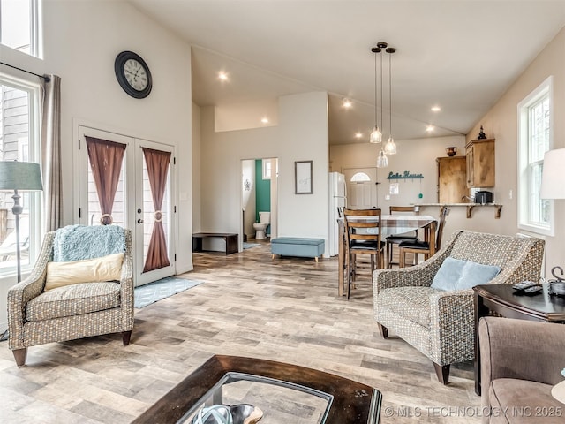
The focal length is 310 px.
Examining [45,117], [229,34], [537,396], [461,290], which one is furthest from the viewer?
[229,34]

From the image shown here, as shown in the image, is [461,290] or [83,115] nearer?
[461,290]

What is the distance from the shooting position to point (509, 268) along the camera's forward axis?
6.43 ft

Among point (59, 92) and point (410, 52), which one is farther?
point (410, 52)

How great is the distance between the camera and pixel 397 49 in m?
3.86

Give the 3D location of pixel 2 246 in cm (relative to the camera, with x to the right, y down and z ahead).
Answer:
(-255, 31, 285)

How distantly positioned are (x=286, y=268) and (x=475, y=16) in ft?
13.2

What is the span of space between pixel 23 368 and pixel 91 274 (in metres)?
0.77

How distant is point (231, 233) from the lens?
7102mm

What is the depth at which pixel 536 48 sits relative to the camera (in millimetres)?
3340

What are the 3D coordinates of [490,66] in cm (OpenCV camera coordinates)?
(259, -181, 390)

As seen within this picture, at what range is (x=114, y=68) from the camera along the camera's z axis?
382 centimetres

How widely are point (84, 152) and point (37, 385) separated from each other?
7.91 ft

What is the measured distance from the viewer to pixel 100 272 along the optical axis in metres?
2.68

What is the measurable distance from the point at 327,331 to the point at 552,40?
362 cm

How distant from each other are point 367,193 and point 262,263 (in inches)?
181

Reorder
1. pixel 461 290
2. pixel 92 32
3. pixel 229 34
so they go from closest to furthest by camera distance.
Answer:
pixel 461 290 → pixel 92 32 → pixel 229 34

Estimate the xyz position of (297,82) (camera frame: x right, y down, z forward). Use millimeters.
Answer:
(274, -2430, 5883)

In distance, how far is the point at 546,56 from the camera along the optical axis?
3291 millimetres

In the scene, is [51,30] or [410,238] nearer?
[51,30]

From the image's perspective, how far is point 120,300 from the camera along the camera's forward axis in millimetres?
2461

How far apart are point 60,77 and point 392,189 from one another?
25.5 feet

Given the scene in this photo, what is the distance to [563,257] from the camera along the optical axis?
2.96m
